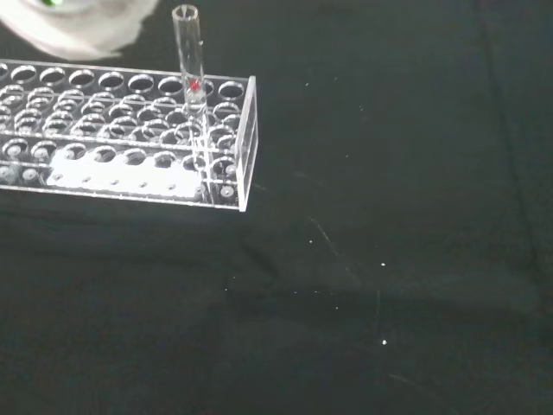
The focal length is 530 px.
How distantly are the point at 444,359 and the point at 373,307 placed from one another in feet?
0.187

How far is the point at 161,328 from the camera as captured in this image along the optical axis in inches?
14.37

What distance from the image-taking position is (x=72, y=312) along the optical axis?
0.372 meters

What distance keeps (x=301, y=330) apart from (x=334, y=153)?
0.171 m

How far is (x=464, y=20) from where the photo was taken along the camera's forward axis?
0.591m

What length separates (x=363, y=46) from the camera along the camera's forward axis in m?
0.562

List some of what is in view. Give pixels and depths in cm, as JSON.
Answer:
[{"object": "tube", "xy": [187, 54], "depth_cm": 36.2}]

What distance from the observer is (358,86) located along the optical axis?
523 millimetres

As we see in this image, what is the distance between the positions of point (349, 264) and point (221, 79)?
6.97 inches

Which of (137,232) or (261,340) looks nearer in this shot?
(261,340)

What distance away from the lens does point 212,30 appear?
1.884 feet

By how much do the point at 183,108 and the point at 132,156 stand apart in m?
0.059

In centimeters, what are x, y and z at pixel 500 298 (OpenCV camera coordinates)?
(15.9, 6.5, 38.2)

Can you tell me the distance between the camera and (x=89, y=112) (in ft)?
1.354

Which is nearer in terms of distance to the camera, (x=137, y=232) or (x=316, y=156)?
(x=137, y=232)

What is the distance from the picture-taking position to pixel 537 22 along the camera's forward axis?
0.590m

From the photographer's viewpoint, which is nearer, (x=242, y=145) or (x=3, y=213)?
(x=242, y=145)

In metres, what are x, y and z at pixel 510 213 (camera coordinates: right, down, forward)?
(0.186, 0.005, 0.428)
